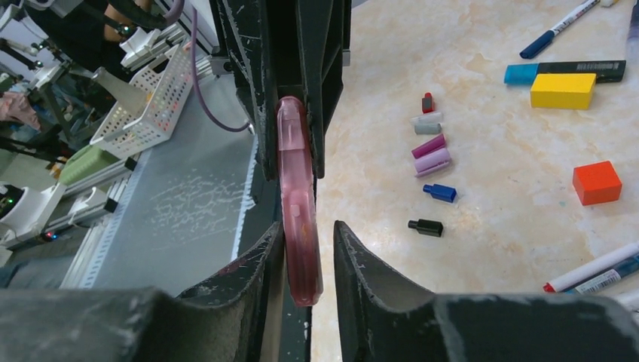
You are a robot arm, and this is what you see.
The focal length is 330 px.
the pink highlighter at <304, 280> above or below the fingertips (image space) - below
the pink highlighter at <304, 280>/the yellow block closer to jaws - the pink highlighter
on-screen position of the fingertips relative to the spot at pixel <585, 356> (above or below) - above
